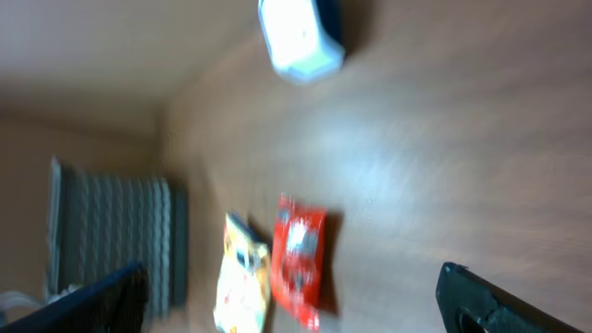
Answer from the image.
Distance from the spot at pixel (x=376, y=106) to the spot at pixel (x=351, y=289) in centimeters? Just the number. 22.4
what is distance between the spot at pixel (x=396, y=137) and the spot at pixel (x=363, y=151)
Measure in centimeters. Just the number. 4.6
The spot at pixel (x=125, y=128) and the spot at pixel (x=285, y=275): which one is nearer to the camera? spot at pixel (x=285, y=275)
Work out how far the spot at pixel (x=285, y=275) is from the spot at pixel (x=351, y=263). Measure in centimeters. Just the number. 9.4
How far is the spot at pixel (x=396, y=137) from me, looking through this camera in centimeters? Just the number. 33.3
distance camera the spot at pixel (x=363, y=151)
Measure in centimeters. Just the number. 36.6
How far into the scene is the spot at pixel (x=351, y=289), counting from the camera in centimeters? Just the number. 36.8
